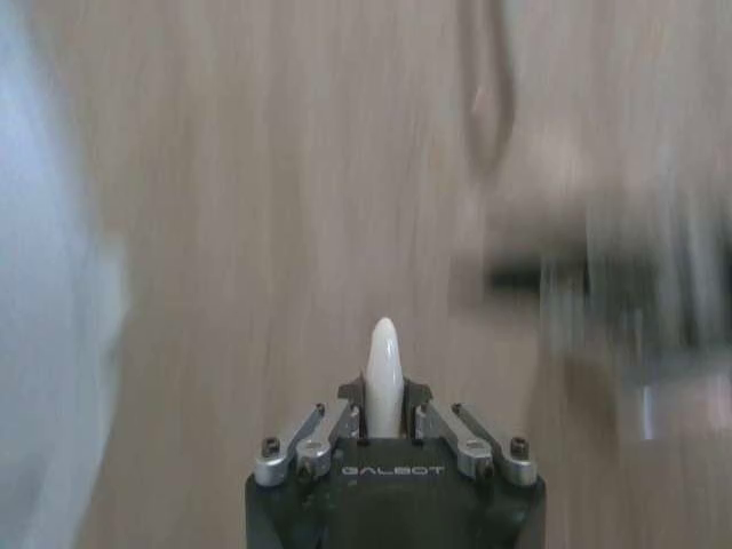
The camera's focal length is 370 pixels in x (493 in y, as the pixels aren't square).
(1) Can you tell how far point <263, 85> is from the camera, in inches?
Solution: It's about 18.0 inches away.
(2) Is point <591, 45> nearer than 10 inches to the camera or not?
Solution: No
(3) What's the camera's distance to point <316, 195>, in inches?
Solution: 17.7 inches.
